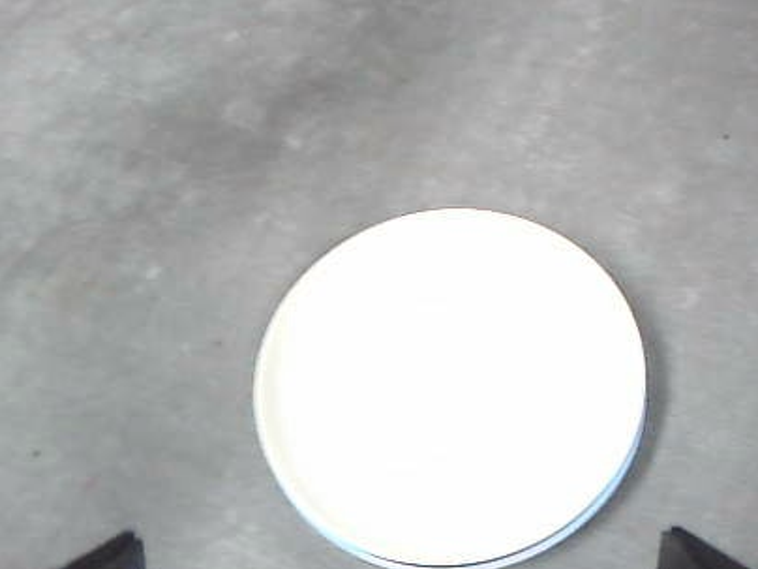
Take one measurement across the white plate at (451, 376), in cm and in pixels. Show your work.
True span ~ 20.9 cm
Edges: (254, 390), (644, 390)
Apparent span = 644 - 254 = 390 px
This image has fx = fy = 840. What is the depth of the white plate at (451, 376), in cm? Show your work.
Distance from the camera = focal length * true span / apparent span = 840 * 20.9 / 390 = 45.0 cm
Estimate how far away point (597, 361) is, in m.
0.452
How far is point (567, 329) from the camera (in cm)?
46.9
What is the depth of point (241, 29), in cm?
67.2
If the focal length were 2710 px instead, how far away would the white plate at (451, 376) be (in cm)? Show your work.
Distance from the camera = focal length * true span / apparent span = 2710 * 20.9 / 390 = 145.2 cm
